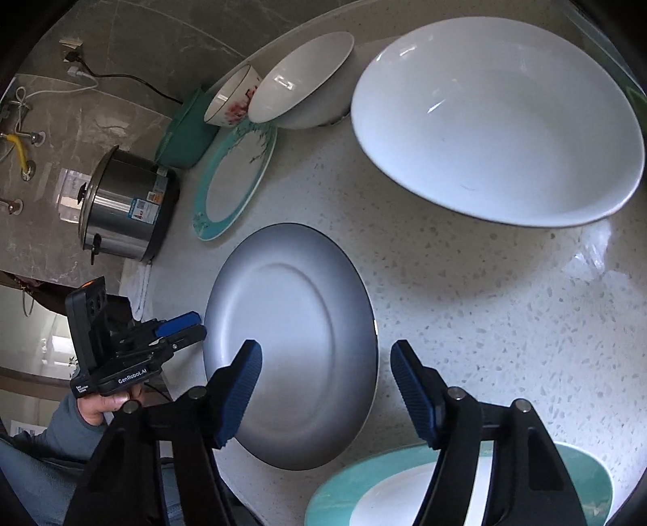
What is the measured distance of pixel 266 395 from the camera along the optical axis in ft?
0.61

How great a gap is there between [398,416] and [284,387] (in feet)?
0.30

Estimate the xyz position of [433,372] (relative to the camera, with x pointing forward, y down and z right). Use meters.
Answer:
(0.082, 0.035, 0.042)

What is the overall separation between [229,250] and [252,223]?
4.4cm

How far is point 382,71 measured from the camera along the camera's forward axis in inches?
4.22

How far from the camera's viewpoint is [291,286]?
0.19 m

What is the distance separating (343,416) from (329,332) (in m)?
0.06

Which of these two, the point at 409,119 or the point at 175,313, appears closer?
the point at 409,119

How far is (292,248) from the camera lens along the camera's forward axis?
0.19 metres

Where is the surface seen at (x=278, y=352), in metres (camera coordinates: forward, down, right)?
(0.187, 0.058, -0.035)

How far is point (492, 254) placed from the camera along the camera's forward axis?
109 millimetres

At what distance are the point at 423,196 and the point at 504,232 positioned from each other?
2.69 inches

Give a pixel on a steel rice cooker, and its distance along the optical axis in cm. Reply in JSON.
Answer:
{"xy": [121, 211], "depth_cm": 36.1}

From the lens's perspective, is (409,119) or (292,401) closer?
(409,119)

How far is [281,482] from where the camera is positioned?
162 millimetres

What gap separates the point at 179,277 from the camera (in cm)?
35.6

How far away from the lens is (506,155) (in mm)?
105

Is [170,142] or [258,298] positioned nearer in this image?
[258,298]
